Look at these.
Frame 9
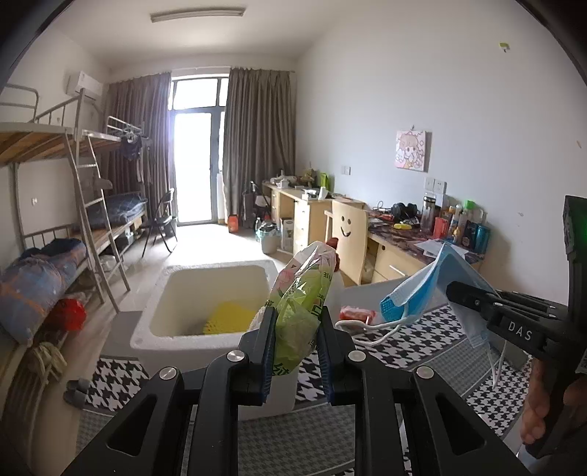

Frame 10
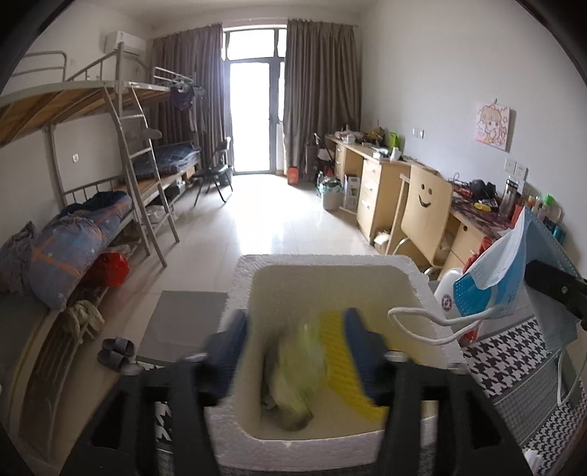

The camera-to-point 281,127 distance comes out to 3.1 meters.
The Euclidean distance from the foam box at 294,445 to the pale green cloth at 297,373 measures 0.1 meters.
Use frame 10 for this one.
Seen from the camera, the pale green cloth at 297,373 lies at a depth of 0.2 meters.
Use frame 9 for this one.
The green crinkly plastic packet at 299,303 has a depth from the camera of 0.1 meters.
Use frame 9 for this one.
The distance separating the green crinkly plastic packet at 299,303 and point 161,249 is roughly 3.0 meters.
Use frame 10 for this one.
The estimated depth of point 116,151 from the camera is 2.0 meters.
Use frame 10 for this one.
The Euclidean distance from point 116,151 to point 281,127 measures 2.5 meters.
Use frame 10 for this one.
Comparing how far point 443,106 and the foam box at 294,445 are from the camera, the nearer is the foam box at 294,445.
